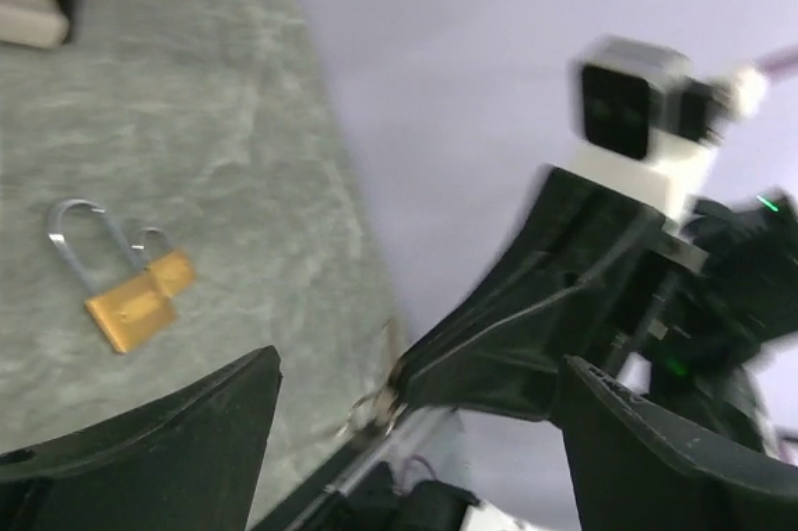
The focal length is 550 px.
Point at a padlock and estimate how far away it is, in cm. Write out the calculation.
Position in the image: (132, 310)
Edge pixels: (57, 202), (150, 337)
Size in the image = √((150 - 57)² + (337 - 202)²) = 164 px
Actual size ≈ 11.6 cm
Depth = focal length · actual size / size in the image = 550 · 11.6 / 164 = 38.9 cm
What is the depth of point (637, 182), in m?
0.22
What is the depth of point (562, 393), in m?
0.14
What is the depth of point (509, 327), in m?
0.20
